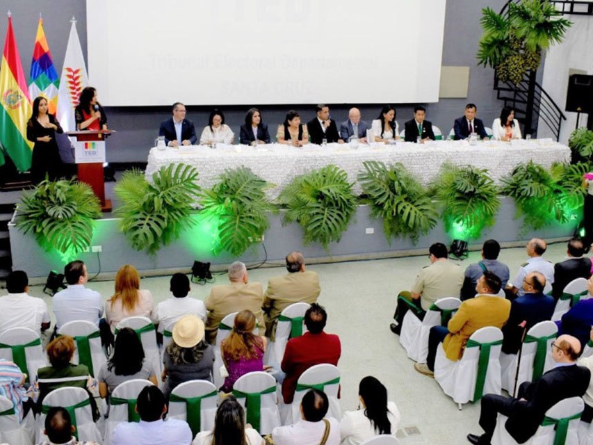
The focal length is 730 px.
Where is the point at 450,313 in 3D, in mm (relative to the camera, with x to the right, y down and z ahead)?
(1343, 793, 6398)

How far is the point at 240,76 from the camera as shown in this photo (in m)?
12.0

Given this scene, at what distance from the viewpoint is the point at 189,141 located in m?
9.38

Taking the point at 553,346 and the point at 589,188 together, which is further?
the point at 589,188

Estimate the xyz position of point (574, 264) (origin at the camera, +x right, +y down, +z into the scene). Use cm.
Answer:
(266, 40, 699)

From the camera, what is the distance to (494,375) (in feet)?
19.8

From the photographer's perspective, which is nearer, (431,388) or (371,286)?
(431,388)

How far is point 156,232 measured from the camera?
8.22 m

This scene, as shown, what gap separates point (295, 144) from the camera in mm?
9633

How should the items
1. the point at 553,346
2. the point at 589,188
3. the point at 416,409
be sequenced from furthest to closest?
the point at 589,188 > the point at 416,409 > the point at 553,346

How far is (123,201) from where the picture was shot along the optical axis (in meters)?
8.57

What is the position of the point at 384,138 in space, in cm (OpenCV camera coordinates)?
(123, -118, 1030)

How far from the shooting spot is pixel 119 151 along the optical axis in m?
12.0

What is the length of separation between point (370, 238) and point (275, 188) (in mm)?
1416

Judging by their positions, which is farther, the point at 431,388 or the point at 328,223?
the point at 328,223

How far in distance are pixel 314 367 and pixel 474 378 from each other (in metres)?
1.68

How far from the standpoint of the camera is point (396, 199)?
9.12 meters

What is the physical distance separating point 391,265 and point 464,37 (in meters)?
6.21

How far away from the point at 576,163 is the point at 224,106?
5.64 meters

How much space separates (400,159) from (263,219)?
6.93 feet

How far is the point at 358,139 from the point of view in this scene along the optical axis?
1036cm

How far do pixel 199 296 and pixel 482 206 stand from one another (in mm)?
3819

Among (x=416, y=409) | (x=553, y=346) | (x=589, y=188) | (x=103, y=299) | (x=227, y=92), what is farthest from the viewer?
(x=227, y=92)
